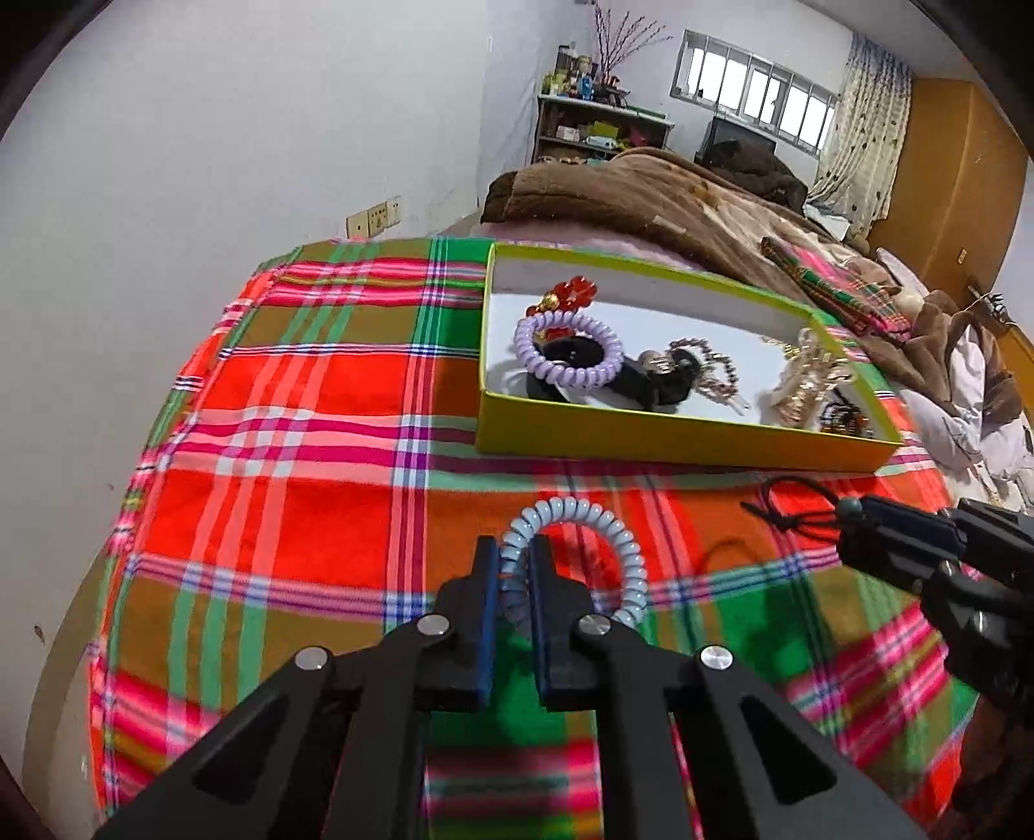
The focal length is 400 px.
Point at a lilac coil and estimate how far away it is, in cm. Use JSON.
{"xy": [554, 371], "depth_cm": 16.5}
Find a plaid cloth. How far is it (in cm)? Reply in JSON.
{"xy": [310, 485], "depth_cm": 14.3}
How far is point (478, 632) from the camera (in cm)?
7.7
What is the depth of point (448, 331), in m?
0.221
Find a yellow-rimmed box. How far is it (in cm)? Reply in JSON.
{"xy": [647, 302], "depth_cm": 26.3}
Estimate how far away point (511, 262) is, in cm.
24.4
